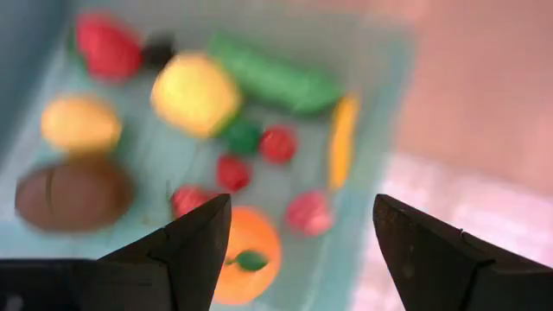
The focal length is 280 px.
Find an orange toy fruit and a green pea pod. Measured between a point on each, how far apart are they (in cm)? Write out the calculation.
Orange toy fruit: at (243, 284), depth ~ 14.0 cm
Green pea pod: at (296, 89), depth ~ 18.1 cm
Gap across the image ~ 11.2 cm
Depth gap = 18.1 - 14.0 = 4.1 cm
Distance = sqrt(gap across the image**2 + depth gap**2) = sqrt(11.2**2 + 4.1**2) = 11.9 cm
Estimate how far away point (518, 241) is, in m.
0.179
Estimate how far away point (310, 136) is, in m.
0.203
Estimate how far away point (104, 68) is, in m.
0.190
